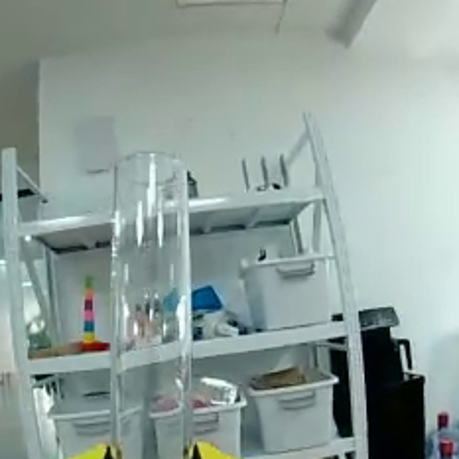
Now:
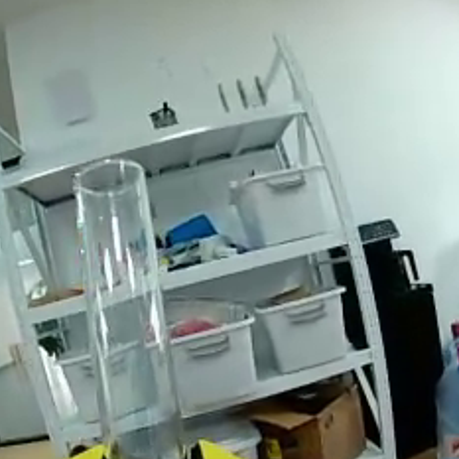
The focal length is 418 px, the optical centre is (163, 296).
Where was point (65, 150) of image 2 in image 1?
[83, 200]
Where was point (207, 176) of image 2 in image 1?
[220, 244]
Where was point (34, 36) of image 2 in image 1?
[67, 75]
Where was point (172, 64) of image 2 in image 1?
[199, 124]
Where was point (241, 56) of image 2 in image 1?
[268, 125]
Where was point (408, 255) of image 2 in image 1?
[405, 344]
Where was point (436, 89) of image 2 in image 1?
[455, 177]
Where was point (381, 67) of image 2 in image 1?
[404, 151]
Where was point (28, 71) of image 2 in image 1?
[56, 111]
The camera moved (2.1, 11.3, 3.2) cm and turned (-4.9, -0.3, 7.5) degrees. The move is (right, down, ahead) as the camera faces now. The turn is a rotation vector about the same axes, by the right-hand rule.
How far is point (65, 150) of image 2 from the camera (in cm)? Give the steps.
Same point in image 1: (83, 200)
Lens distortion: too large to triangulate
Estimated depth ≈ 180.8 cm
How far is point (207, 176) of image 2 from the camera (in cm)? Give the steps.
Same point in image 1: (220, 244)
Lens distortion: too large to triangulate
Estimated depth ≈ 178.0 cm
